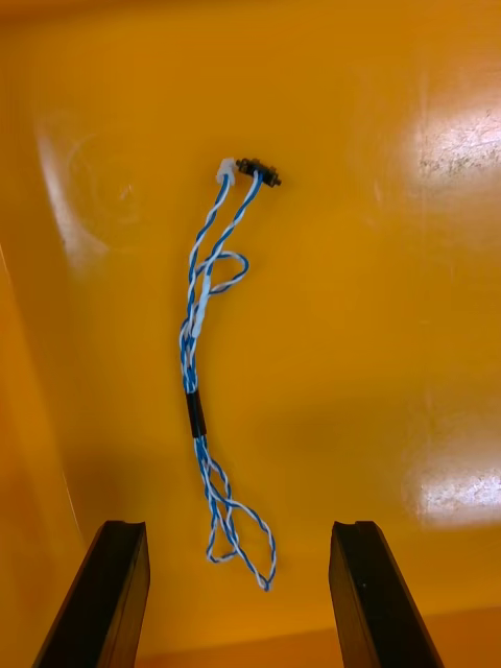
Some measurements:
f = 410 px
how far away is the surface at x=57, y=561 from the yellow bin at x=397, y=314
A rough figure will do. 16 centimetres.
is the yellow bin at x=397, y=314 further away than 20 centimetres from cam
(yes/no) No.
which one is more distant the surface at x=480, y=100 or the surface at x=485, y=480 The surface at x=485, y=480.
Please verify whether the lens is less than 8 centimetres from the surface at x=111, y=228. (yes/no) No.
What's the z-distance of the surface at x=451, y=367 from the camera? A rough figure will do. 16 centimetres.
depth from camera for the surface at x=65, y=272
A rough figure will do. 15 centimetres.
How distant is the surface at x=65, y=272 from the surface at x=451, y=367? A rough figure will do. 15 centimetres.
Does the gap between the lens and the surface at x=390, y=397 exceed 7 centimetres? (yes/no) Yes.
